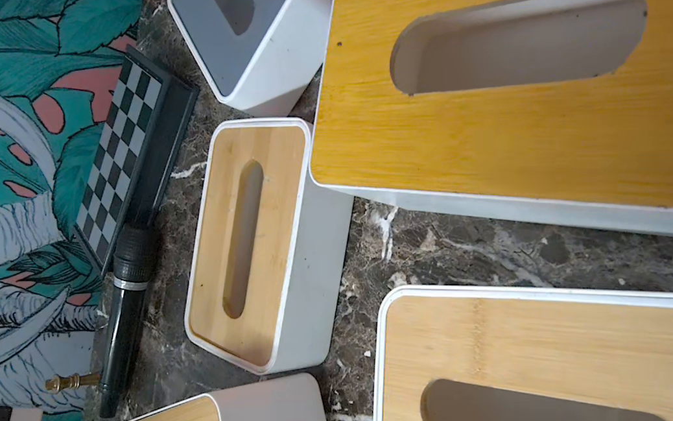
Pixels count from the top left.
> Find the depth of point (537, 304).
19.8 centimeters
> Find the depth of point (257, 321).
32.3 centimeters
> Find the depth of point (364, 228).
34.4 centimeters
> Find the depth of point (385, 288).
32.3 centimeters
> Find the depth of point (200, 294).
37.5 centimeters
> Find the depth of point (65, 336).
65.4 centimeters
